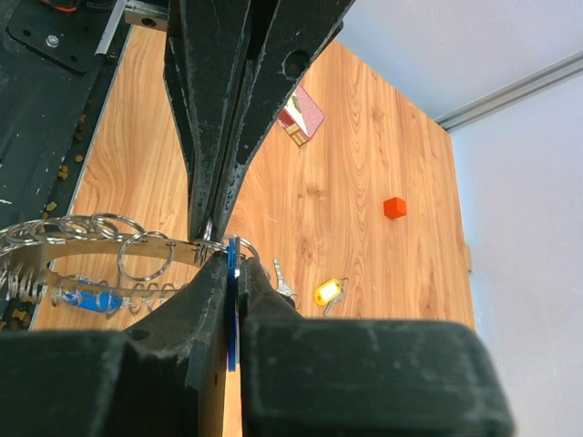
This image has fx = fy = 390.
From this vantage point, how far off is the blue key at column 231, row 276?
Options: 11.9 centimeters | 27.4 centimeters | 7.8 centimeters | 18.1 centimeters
11.9 centimeters

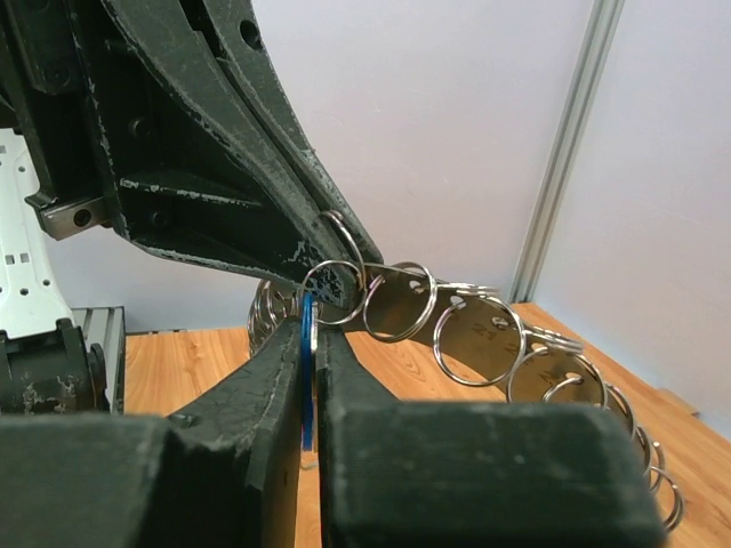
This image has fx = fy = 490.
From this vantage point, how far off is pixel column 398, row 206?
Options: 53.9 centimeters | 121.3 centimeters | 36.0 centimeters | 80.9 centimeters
80.9 centimeters

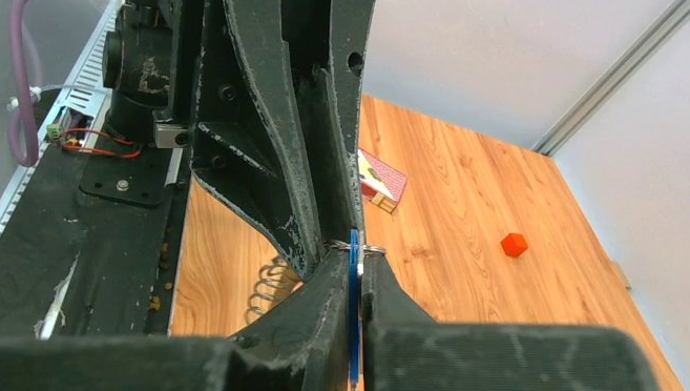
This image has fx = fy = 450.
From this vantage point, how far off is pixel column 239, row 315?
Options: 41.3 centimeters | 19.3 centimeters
41.3 centimeters

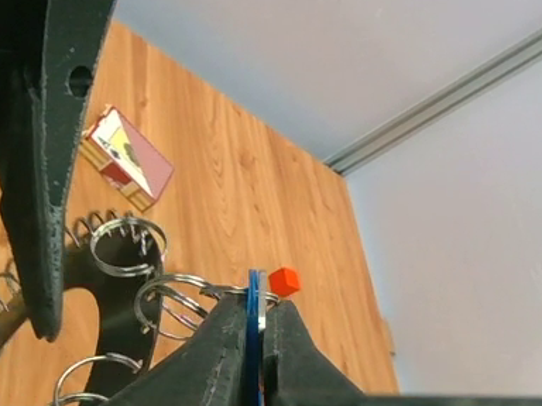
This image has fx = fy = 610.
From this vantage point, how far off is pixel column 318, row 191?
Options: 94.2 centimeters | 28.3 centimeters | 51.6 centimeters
94.2 centimeters

